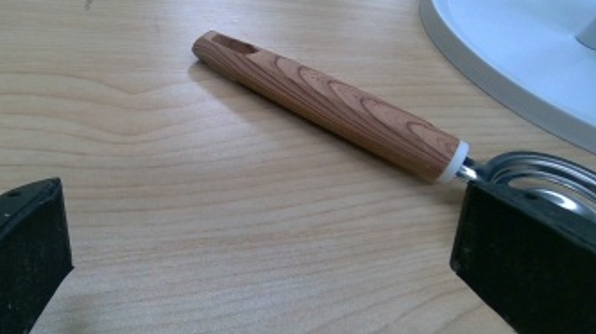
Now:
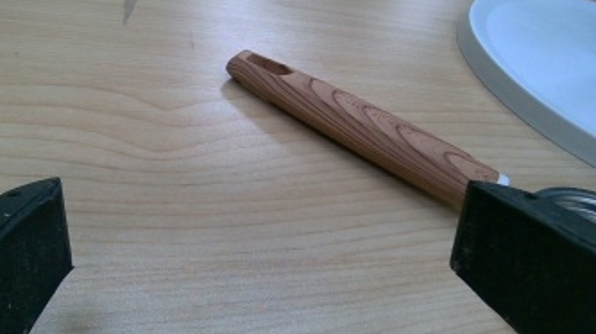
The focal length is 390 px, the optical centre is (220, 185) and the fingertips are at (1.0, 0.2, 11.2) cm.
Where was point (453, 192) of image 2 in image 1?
[418, 161]
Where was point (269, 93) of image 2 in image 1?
[236, 73]
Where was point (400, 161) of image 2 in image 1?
[365, 133]
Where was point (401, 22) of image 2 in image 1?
out of view
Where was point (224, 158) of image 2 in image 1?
[193, 138]
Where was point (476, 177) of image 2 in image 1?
[438, 147]
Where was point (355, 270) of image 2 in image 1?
[325, 241]
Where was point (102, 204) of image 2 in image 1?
[71, 190]
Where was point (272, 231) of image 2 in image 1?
[243, 207]
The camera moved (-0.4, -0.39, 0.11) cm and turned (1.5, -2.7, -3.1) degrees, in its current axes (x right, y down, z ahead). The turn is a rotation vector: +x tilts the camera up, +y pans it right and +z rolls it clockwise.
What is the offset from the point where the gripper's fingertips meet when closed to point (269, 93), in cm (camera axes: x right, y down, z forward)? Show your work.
In image 1: (236, 73)
Lens distortion: small
Without the rotation = (236, 73) rotated by (-1.5, 2.7, 3.1) degrees = (260, 85)
Shift in x = 260 - 269 = -9 px, too small to triangulate
Depth ≈ 17.1 cm
Right of the camera = (x - centre x) × depth / focal length = (269 - 220) × 17.1 / 390 = 2.1 cm
Down from the camera = (y - centre y) × depth / focal length = (93 - 185) × 17.1 / 390 = -4.0 cm
From the fingertips = (right, down, depth) - fingertips = (2.1, -4.0, 17.1) - (1.0, 0.2, 11.2) = (1.1, -4.2, 5.9) cm
Between the fingers? no
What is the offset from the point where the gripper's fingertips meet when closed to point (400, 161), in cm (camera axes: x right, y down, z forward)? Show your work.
In image 1: (365, 133)
Lens distortion: small
Without the rotation = (365, 133) rotated by (-1.5, 2.7, 3.1) degrees = (388, 151)
Shift in x = 388 - 400 = -12 px
Pixels from centre = 388 - 220 = 168 px
Depth = (focal length × move right - pixels from centre × move ahead) / shift = (390 × (-0.4) - 168 × 0.11) / (-12) = (-156 - 18.48) / (-12) = -174.48 / (-12) = 14.5 cm
Right of the camera = (x - centre x) × depth / focal length = (400 - 220) × 14.5 / 390 = 6.7 cm
Down from the camera = (y - centre y) × depth / focal length = (161 - 185) × 14.5 / 390 = -0.9 cm
From the fingertips = (right, down, depth) - fingertips = (6.7, -0.9, 14.5) - (1.0, 0.2, 11.2) = (5.7, -1.1, 3.3) cm
Between the fingers? no
